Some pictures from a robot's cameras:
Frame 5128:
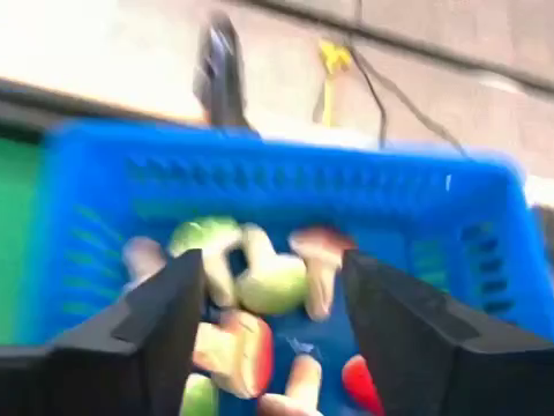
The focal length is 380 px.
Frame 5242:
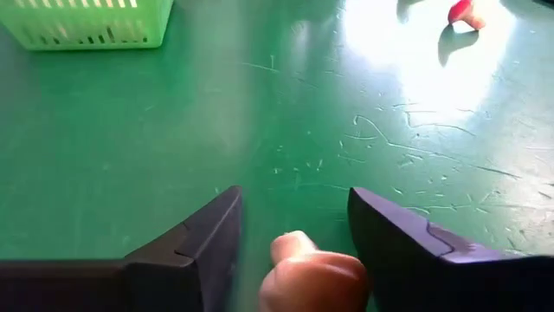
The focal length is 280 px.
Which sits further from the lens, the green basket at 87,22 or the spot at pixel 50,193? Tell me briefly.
Farther: the green basket at 87,22
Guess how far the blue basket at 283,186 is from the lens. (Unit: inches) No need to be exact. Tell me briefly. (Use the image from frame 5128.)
About 5 inches.
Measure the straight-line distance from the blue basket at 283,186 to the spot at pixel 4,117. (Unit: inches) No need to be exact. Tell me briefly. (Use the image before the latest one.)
Somewhere around 5 inches.
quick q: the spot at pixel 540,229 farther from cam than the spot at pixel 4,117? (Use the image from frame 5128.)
Yes.
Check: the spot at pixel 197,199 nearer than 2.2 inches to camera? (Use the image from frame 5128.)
No.
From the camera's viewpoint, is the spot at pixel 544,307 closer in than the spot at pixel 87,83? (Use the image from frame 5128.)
Yes.
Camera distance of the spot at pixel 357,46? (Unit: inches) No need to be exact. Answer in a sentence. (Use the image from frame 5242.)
Its depth is about 9 inches.
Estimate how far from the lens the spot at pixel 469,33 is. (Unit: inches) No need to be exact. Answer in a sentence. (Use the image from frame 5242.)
It's 10 inches away.
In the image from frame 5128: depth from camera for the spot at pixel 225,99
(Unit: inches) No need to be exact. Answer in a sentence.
I'd estimate 6 inches.
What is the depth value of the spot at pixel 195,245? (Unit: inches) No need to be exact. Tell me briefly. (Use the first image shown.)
5 inches from the camera.
